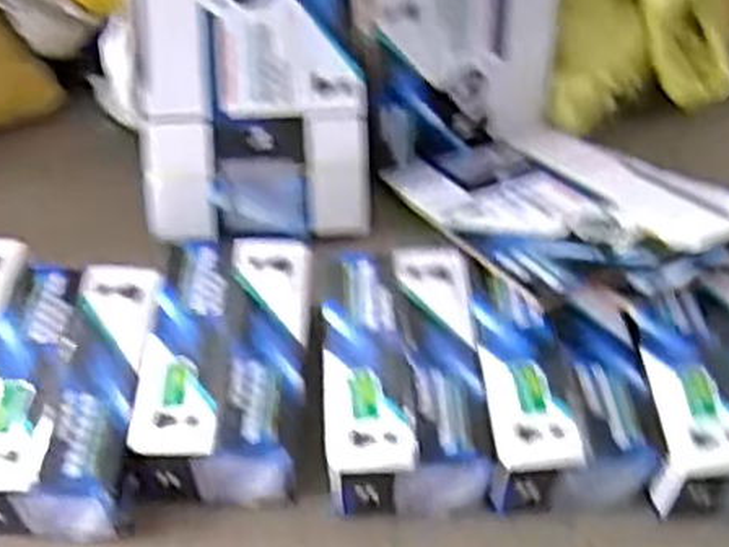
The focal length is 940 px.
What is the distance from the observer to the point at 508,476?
1.386 m

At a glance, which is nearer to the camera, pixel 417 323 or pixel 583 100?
pixel 417 323

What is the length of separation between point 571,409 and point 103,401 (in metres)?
0.699

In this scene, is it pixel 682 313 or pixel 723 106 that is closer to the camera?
pixel 682 313

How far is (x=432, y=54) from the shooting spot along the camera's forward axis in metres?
1.817

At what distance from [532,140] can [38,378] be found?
114.6cm

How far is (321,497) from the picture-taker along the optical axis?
1.442m

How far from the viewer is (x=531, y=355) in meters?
1.531

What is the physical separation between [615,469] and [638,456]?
0.128 ft

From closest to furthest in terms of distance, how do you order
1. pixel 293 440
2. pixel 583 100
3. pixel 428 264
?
1. pixel 293 440
2. pixel 428 264
3. pixel 583 100

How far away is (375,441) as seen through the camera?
1.372 meters

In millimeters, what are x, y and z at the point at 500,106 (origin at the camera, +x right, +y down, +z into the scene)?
(291, -357, 2005)

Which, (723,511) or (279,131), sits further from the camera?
(279,131)

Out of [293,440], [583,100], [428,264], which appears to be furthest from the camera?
[583,100]

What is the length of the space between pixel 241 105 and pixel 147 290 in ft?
1.402

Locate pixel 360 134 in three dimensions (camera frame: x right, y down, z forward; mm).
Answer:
(-7, -267, 1802)

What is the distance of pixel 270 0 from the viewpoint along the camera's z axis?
5.668 ft

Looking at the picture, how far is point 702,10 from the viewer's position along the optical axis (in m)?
1.930

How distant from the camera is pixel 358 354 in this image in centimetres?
148.0

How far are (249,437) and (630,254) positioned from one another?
67.4cm

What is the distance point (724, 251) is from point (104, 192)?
1.175 metres

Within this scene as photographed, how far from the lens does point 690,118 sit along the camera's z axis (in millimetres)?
2188

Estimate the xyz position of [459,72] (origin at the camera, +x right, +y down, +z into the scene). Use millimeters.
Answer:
(191, -402, 1875)
